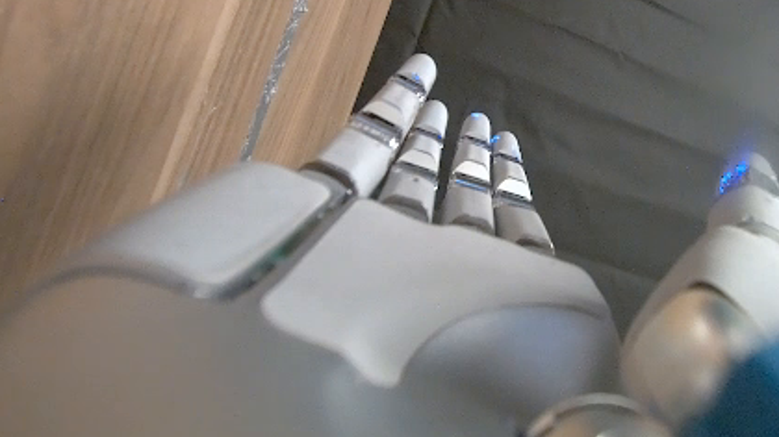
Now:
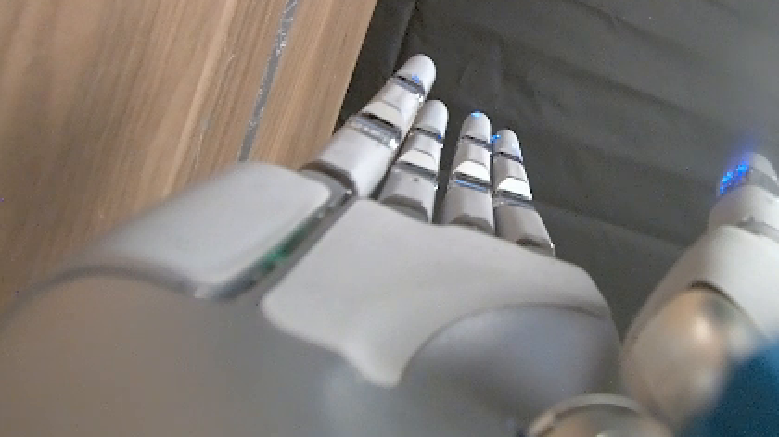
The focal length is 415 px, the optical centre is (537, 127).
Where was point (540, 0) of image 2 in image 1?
[545, 37]
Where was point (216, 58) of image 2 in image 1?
[194, 112]
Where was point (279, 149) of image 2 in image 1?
hidden
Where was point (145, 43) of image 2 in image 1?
[107, 105]
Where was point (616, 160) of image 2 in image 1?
[623, 201]
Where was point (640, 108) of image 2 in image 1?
[648, 147]
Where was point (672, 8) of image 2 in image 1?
[680, 45]
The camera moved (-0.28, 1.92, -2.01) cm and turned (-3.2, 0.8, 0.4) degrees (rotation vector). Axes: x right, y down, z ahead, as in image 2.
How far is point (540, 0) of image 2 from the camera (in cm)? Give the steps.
In image 1: (545, 37)
Lens distortion: small, but non-square pixels can throw off triangulation
Depth ≈ 61.2 cm
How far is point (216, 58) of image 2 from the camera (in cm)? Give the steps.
In image 1: (194, 112)
Lens distortion: small
With the camera's turn undone = (194, 112) rotated by (3.2, -0.8, -0.4) degrees = (183, 91)
Shift in x = 183 - 216 = -33 px
Pixels from centre = 183 - 537 = -354 px
Depth = (focal length × move right - pixels from centre × move ahead) / shift = (415 × (-0.28) - (-354) × (-2.01)) / (-33) = (-116.2 - 711.54) / (-33) = -827.74 / (-33) = 25.1 cm
